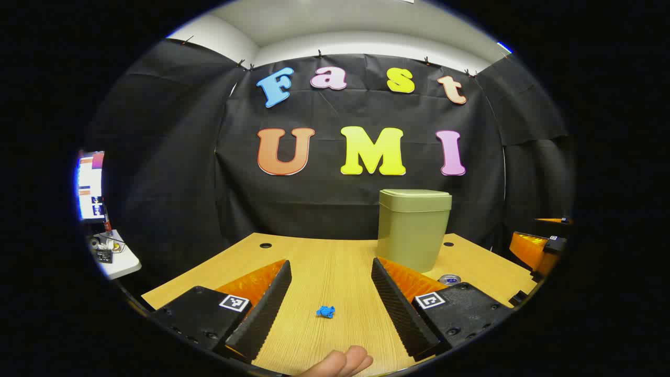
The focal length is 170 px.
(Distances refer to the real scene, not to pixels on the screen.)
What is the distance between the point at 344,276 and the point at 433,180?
73.0cm

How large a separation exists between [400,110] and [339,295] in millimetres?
1092

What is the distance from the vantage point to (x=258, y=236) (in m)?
0.758

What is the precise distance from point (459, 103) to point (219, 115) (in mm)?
1651

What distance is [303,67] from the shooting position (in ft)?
3.042

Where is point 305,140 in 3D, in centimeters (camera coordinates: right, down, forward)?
(-16.5, -33.9, 92.8)

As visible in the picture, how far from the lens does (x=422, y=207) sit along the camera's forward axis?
0.374 meters

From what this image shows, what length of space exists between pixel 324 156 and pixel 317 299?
795mm

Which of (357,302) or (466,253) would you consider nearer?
(357,302)

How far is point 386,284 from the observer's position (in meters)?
0.103

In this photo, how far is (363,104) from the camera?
0.930 metres

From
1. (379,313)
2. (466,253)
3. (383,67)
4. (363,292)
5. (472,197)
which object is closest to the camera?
(379,313)

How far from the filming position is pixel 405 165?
2.819 ft

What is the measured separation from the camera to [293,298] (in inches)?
12.05

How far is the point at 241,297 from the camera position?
0.072m

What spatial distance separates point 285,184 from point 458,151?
1.033 m

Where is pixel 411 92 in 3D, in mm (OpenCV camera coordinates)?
(518, -740, 843)

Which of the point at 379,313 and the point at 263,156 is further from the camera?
the point at 263,156

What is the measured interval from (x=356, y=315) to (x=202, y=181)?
3.459 ft

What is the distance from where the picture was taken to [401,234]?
390 mm

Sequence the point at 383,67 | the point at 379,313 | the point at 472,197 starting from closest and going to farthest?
the point at 379,313 → the point at 472,197 → the point at 383,67

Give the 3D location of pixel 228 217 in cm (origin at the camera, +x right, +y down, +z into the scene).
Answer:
(-65.1, 18.6, 88.0)

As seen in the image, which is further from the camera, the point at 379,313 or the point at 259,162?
the point at 259,162
